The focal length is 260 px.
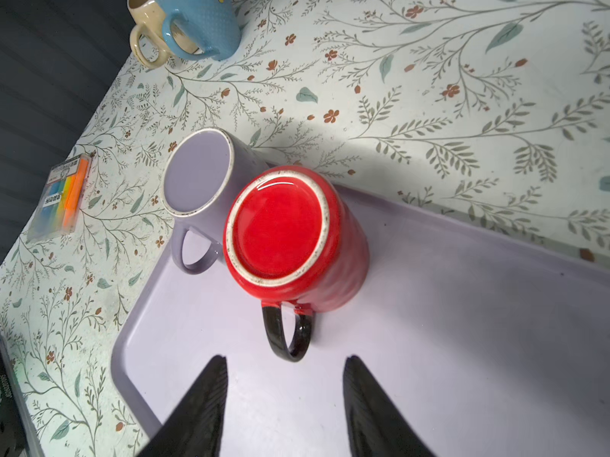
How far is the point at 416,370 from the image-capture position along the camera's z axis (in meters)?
0.182

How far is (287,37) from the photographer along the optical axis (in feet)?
1.098

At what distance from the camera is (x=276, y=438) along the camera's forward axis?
19.9 cm

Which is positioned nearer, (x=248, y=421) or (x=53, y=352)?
(x=248, y=421)

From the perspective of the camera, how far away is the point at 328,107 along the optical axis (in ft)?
0.906

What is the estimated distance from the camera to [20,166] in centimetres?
46.7

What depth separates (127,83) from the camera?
46.5 centimetres

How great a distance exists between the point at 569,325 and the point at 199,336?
0.276 metres

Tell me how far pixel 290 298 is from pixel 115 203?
0.364 meters

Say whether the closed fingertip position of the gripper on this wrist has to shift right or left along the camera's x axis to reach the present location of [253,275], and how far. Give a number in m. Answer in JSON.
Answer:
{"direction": "left", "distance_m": 0.022}

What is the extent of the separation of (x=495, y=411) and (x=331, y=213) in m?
0.148

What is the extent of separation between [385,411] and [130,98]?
0.576 metres

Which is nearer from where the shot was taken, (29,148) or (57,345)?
(57,345)

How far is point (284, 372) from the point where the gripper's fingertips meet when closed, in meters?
0.132

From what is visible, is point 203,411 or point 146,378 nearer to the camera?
point 203,411

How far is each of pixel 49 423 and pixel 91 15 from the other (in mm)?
670

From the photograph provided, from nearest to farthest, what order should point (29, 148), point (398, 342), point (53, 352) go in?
point (398, 342)
point (53, 352)
point (29, 148)

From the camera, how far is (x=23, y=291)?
391 millimetres

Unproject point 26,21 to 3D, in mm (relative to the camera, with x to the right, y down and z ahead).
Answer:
(-499, -349, 412)

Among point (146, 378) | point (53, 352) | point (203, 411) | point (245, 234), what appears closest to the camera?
point (203, 411)

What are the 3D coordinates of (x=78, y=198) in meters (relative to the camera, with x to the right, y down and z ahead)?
(-0.386, -0.048, 0.408)

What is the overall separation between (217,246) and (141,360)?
0.144 m

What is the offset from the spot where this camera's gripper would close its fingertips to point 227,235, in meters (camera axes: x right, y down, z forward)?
(-0.043, -0.044, 0.070)

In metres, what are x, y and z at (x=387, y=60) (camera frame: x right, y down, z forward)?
(0.084, -0.162, 0.267)

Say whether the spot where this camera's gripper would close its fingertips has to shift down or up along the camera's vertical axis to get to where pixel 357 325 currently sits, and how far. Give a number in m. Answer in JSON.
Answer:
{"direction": "down", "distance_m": 0.022}

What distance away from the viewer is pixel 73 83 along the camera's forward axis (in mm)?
492

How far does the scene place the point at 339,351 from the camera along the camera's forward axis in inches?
7.93
